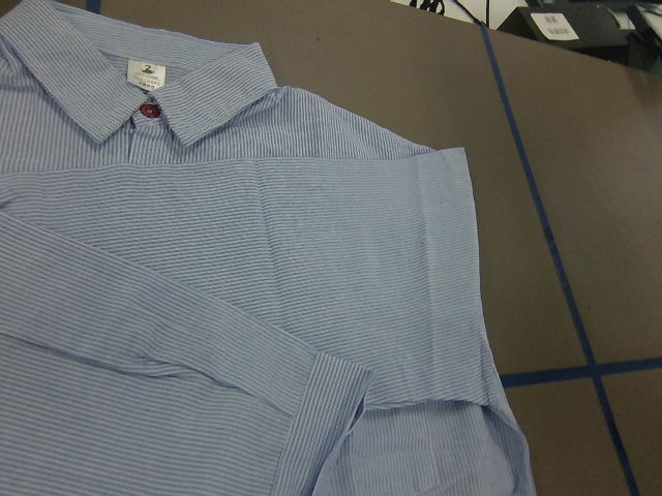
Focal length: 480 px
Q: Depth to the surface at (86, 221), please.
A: 29.6 centimetres
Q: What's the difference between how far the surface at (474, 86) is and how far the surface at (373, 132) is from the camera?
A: 8.3 centimetres
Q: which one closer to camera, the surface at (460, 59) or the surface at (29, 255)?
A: the surface at (29, 255)
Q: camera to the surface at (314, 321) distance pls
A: 32.6 centimetres
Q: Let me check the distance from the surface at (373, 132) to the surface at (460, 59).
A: 17.1 centimetres
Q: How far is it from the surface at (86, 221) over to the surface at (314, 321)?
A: 15.7 centimetres
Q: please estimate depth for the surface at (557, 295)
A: 43.2 centimetres
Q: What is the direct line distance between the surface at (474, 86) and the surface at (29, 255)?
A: 43.4 centimetres
